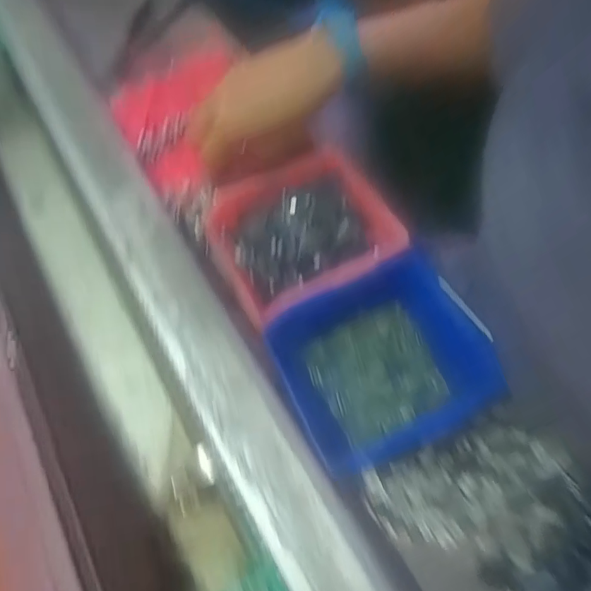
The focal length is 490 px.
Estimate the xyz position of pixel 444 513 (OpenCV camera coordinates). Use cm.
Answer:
(10.3, 15.1, 33.9)

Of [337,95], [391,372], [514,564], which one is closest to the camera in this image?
[514,564]

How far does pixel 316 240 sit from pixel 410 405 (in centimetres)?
15.1

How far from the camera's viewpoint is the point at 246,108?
41.5 cm

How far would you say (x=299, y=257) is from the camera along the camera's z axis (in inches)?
15.99

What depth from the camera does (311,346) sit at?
0.392m

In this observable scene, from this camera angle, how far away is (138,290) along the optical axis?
1.219 feet

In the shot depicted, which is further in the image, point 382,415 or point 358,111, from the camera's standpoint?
point 358,111

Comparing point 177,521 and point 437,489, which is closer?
point 437,489

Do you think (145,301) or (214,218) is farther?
(214,218)

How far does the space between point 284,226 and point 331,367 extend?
12.3 cm

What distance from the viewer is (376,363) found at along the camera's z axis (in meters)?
0.388

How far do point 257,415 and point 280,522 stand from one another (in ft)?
0.215

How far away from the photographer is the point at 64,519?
0.998ft

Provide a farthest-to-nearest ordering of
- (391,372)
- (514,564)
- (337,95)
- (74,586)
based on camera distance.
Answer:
(337,95)
(391,372)
(514,564)
(74,586)

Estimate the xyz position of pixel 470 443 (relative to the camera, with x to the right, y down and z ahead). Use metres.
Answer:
(0.126, 0.107, 0.353)

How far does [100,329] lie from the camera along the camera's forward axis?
0.533 metres

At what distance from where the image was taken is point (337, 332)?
39.3 cm

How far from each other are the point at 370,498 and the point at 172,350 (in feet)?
0.580

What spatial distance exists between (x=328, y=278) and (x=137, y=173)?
0.697 feet

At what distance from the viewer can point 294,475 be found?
0.987 feet

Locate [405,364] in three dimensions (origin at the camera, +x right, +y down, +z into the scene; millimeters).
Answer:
(86, 55, 386)

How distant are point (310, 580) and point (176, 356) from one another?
0.172 metres
